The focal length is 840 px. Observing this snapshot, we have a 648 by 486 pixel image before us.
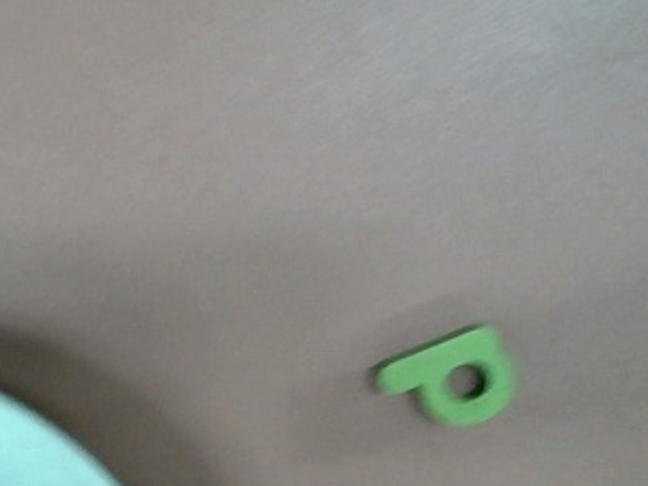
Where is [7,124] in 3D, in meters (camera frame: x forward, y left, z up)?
(0.220, 0.086, 0.033)

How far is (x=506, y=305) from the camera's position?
236 mm

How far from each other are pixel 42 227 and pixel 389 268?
96 millimetres

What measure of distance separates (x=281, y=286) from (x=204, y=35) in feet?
0.23

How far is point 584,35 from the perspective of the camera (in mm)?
232

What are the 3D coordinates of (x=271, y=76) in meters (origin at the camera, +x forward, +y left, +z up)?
(0.225, 0.015, 0.044)

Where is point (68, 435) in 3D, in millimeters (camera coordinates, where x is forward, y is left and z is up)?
(230, 73, -55)

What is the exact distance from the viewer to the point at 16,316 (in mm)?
225

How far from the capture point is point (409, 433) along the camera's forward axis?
0.780 ft

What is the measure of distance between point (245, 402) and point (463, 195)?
0.08 metres

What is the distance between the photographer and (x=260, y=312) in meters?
0.23

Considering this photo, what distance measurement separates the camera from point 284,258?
0.23 m

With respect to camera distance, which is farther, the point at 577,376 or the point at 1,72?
the point at 577,376

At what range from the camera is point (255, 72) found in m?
0.23

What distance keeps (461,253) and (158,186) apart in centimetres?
8.4

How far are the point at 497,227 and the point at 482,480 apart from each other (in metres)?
0.07

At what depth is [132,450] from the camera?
0.760 feet

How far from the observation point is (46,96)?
0.22 m

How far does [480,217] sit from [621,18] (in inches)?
2.45
